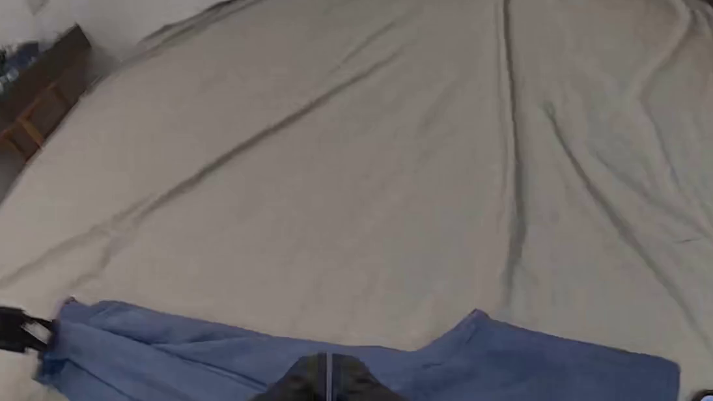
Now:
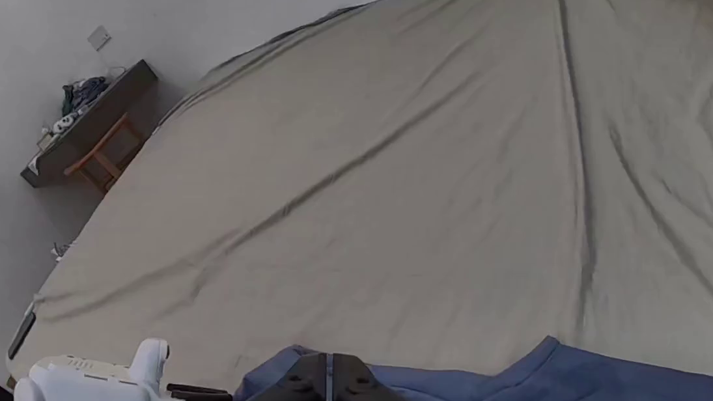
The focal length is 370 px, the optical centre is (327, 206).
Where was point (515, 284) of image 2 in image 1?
[437, 255]
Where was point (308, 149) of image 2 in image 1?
[231, 115]
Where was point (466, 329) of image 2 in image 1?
[383, 301]
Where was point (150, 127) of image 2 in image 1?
[80, 96]
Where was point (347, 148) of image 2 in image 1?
[269, 114]
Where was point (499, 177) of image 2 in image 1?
[424, 146]
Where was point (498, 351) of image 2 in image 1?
[417, 325]
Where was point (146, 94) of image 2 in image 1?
[78, 61]
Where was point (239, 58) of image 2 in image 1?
[173, 27]
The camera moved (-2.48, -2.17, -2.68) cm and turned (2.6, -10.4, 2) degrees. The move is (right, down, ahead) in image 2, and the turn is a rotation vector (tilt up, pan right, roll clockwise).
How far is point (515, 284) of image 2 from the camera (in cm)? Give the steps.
In image 1: (437, 255)
Lens distortion: too large to triangulate
Depth ≈ 33.5 cm
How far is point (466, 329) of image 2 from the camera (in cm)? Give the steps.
In image 1: (383, 301)
Lens distortion: too large to triangulate
Depth ≈ 33.1 cm
